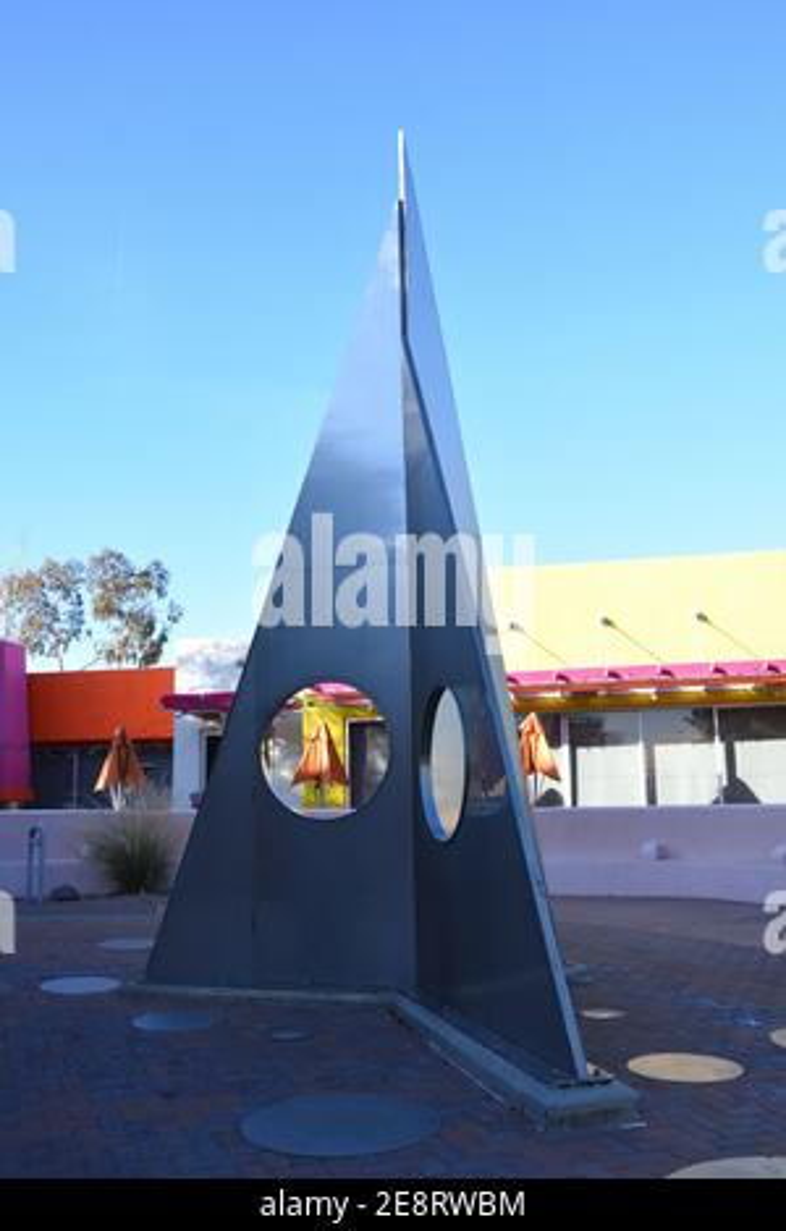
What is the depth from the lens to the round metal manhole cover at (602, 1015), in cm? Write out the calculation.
Edge pixels: (581, 1014), (624, 1014)
True span across the line of sight ≈ 26.6 cm
Apparent span = 624 - 581 = 43 px
Focal length ≈ 1190 px
Depth = focal length · true span / apparent span = 1190 · 26.6 / 43 = 736.1 cm
